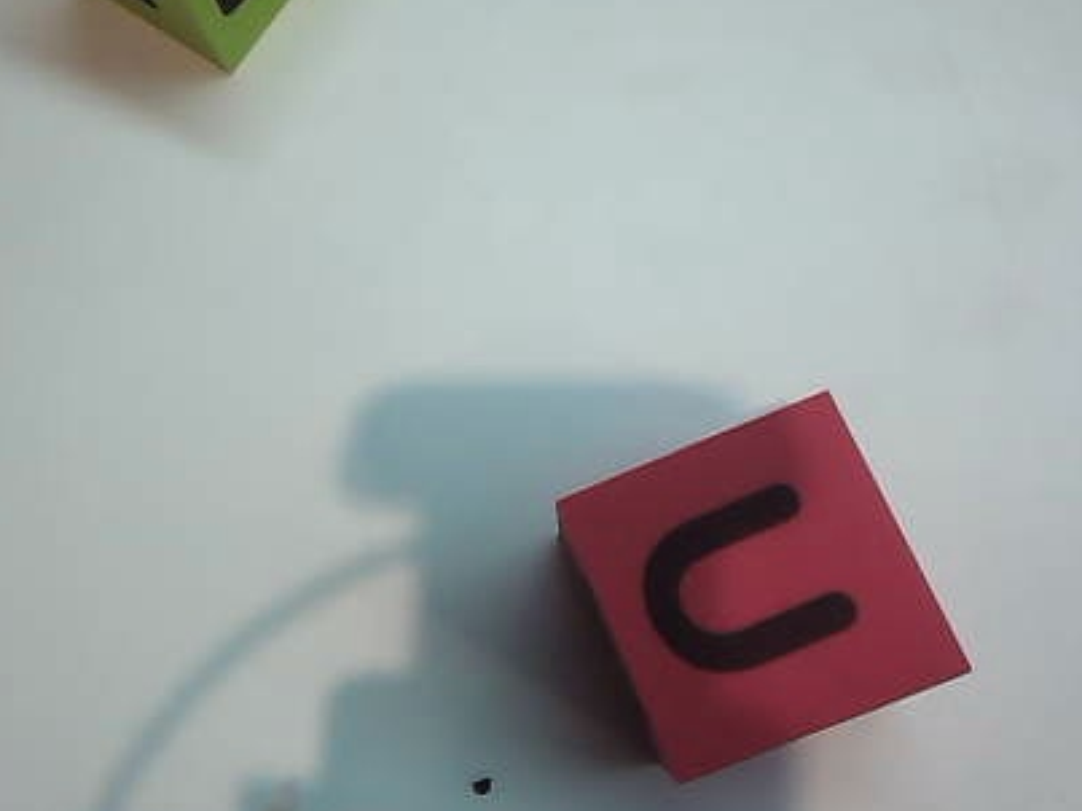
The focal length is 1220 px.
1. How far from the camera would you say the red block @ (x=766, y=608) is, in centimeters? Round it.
It's about 20 cm away.
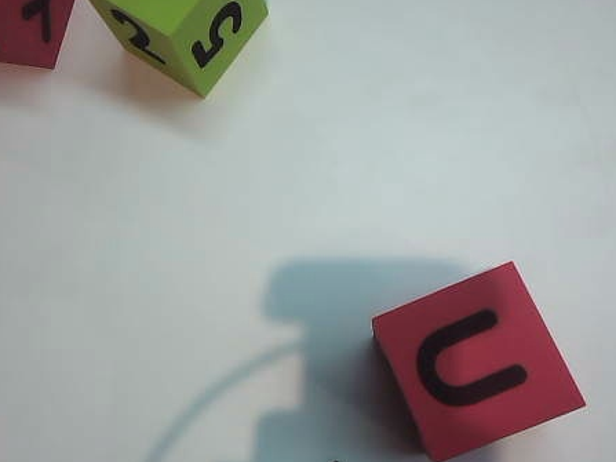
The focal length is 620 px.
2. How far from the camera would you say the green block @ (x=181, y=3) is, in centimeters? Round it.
It's about 24 cm away.
